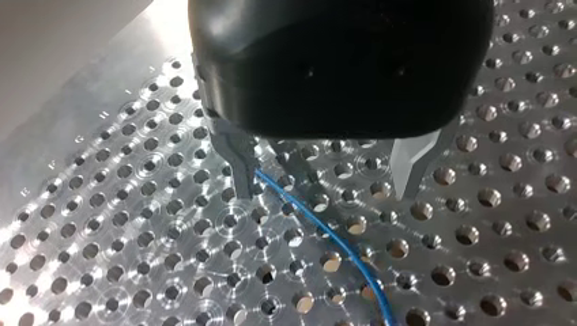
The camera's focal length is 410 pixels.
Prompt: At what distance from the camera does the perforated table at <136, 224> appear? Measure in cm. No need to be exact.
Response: 20

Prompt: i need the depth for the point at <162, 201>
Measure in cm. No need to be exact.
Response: 21

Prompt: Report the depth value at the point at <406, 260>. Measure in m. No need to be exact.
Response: 0.17

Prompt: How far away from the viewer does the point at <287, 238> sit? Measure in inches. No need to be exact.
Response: 7

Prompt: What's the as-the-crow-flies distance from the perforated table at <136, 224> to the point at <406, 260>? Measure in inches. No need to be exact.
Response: 5

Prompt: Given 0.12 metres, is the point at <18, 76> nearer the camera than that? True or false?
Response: false

